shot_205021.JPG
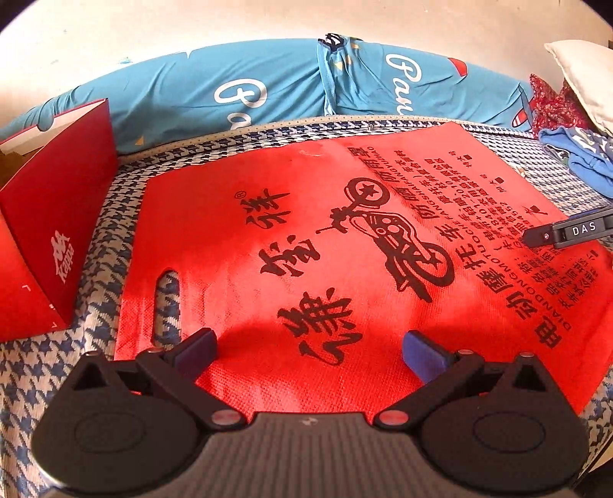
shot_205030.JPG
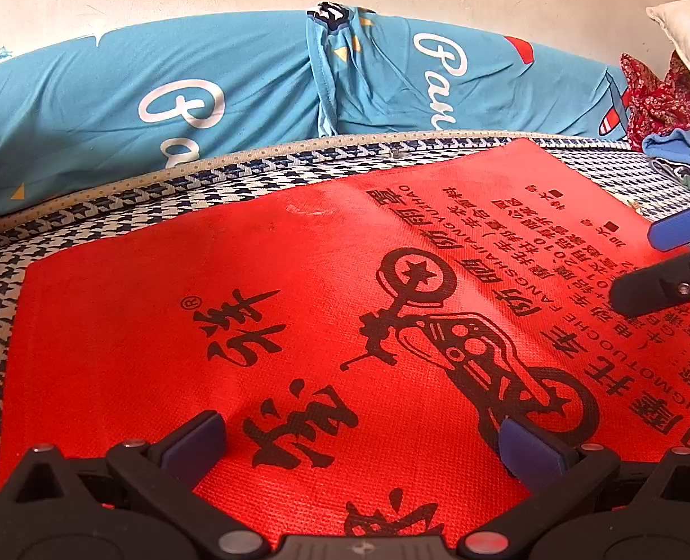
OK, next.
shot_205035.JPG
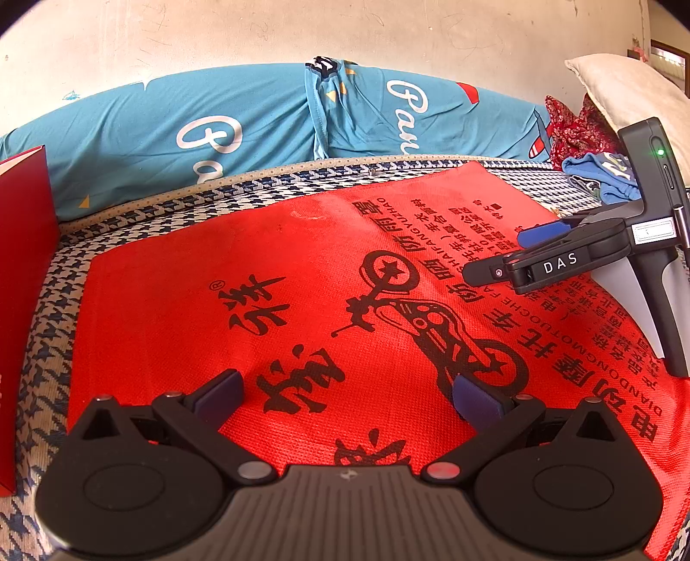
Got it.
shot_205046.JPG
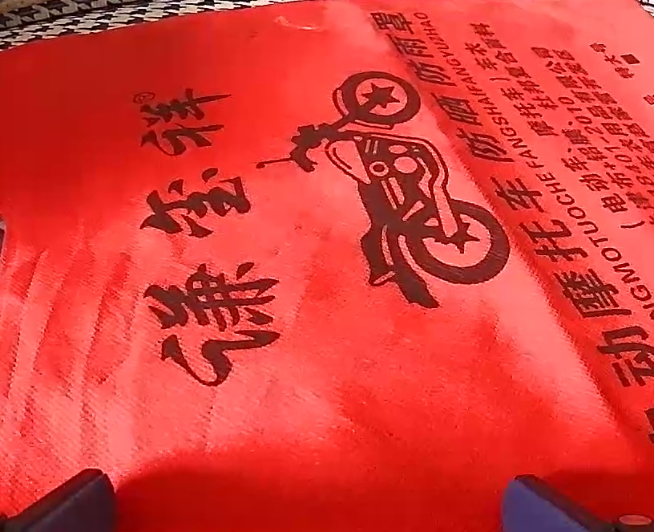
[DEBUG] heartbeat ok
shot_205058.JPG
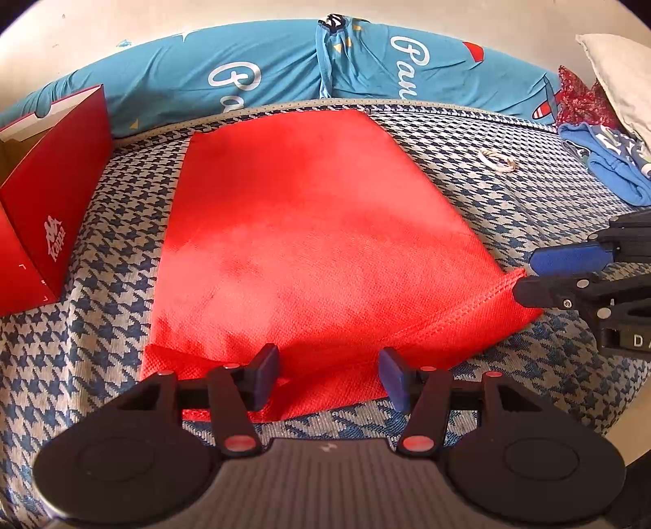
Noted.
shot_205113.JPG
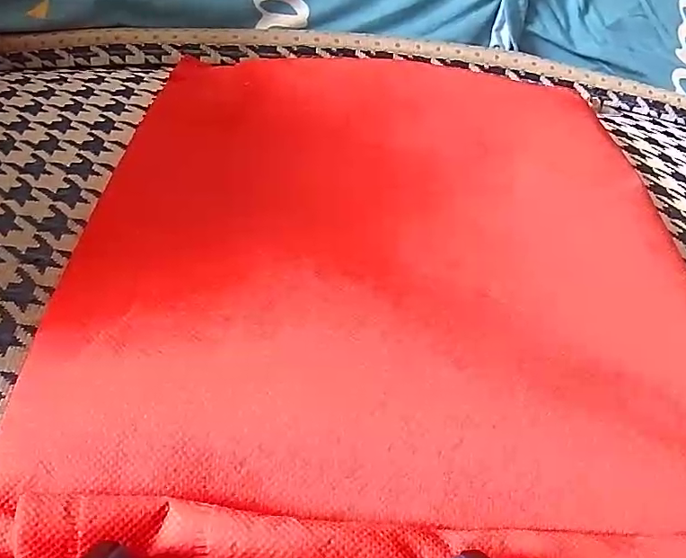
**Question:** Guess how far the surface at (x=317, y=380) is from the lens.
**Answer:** about 187 millimetres

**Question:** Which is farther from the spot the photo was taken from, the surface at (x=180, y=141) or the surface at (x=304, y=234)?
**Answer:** the surface at (x=180, y=141)

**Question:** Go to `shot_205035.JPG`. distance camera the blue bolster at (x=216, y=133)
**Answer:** about 333 millimetres

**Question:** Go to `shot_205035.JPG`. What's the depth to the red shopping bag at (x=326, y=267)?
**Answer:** about 220 millimetres

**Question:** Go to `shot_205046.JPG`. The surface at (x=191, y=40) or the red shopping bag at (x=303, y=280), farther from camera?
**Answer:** the surface at (x=191, y=40)

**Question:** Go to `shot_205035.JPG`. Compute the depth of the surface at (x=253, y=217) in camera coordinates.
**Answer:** about 270 millimetres

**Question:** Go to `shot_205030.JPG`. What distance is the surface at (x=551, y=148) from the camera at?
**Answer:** about 548 millimetres

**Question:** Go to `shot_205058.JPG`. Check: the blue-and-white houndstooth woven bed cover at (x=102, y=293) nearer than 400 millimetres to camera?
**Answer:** yes

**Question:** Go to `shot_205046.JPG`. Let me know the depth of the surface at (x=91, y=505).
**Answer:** about 115 millimetres

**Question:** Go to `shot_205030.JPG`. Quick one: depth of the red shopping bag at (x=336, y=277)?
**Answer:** about 224 millimetres

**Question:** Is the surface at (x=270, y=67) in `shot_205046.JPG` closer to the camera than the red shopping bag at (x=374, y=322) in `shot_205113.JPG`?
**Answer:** no

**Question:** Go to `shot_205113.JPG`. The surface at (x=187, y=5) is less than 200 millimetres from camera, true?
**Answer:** no

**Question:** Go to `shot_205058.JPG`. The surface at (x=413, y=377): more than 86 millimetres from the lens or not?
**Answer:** yes

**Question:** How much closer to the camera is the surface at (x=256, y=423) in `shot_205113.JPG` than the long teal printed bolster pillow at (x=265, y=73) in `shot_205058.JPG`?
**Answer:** 217 millimetres

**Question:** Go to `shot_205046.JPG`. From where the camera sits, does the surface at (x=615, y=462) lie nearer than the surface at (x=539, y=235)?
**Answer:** yes

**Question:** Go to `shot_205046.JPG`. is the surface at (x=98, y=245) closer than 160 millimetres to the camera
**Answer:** no

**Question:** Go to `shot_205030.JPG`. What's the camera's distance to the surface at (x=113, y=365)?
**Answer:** about 168 millimetres

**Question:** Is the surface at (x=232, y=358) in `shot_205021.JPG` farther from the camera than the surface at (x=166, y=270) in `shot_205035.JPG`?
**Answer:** no

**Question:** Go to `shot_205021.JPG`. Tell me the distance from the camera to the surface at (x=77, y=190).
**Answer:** about 202 millimetres

